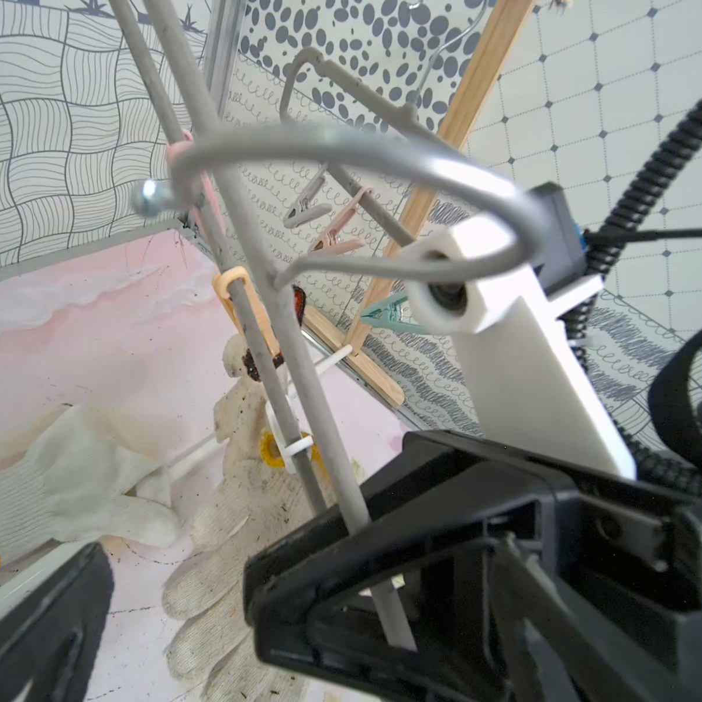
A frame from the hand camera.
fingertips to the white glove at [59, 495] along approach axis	17 centimeters
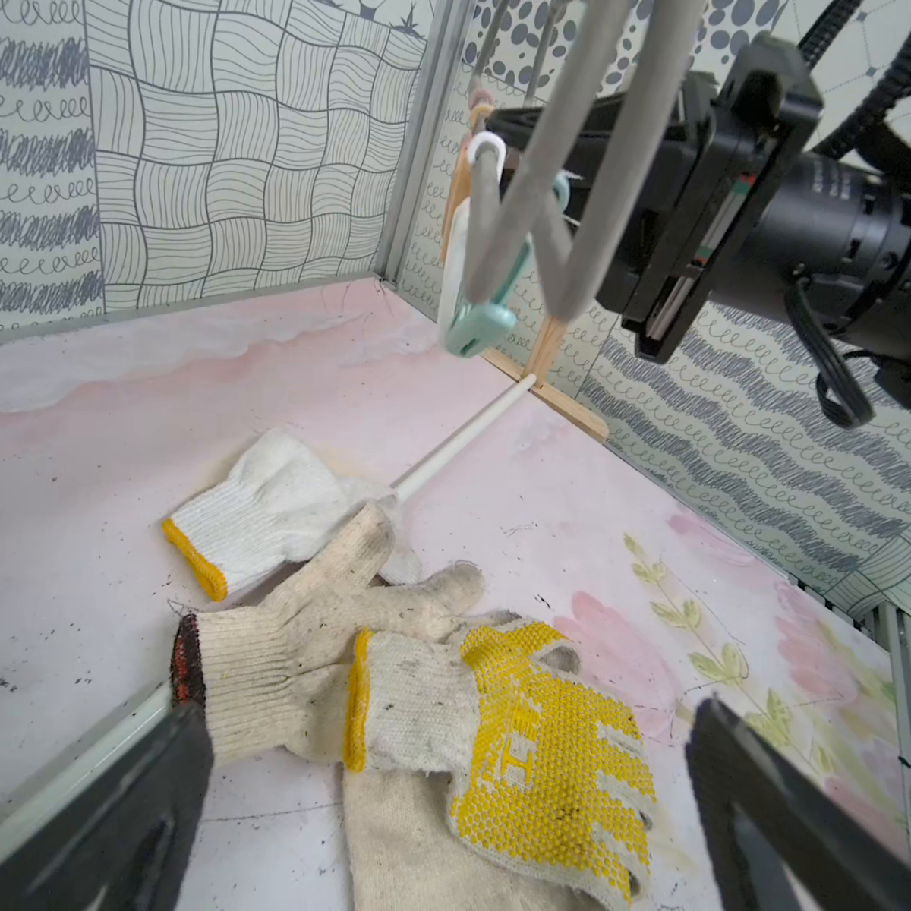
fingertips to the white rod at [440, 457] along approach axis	35 centimeters
